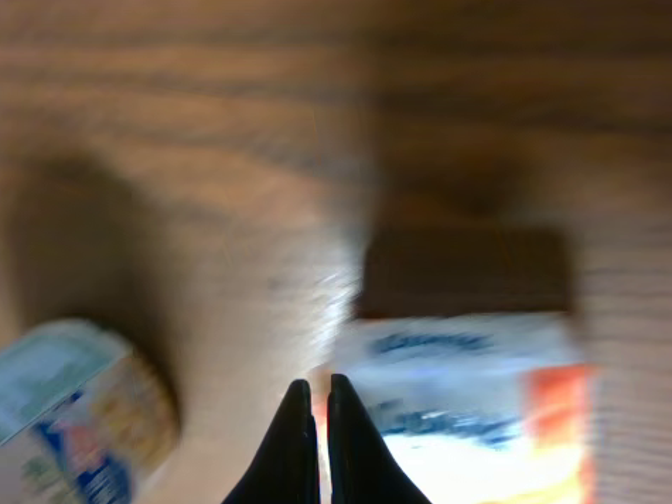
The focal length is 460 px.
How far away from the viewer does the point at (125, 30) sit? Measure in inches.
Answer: 4.4in
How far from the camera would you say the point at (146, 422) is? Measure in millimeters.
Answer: 132mm
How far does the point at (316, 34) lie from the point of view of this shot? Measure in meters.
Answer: 0.100m
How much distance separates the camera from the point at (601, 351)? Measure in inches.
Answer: 4.2in
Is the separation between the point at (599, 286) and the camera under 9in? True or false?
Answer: true
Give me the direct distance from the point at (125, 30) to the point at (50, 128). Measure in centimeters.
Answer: 3.9cm
